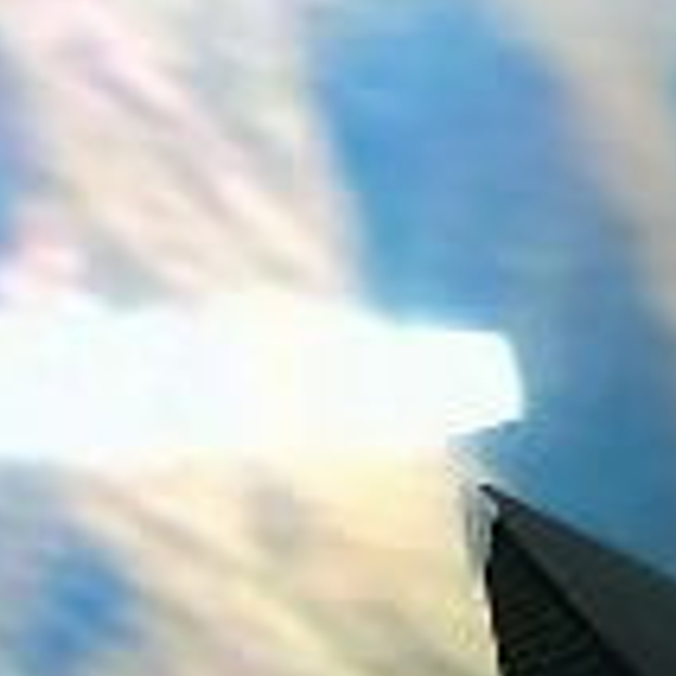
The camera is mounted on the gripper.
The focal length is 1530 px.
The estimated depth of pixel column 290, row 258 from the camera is 49.1 centimeters.
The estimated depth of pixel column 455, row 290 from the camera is 51.6 centimeters.
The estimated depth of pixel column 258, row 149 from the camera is 49.3 centimeters.
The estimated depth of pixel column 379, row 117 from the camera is 51.7 centimeters.
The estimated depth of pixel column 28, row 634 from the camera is 43.0 centimeters.
